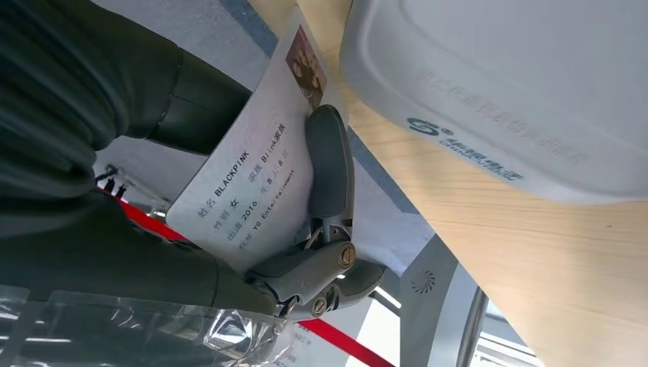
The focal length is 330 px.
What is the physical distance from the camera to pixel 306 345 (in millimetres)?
3023

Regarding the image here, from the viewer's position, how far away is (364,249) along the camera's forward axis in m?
3.209

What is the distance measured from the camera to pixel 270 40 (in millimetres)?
1367
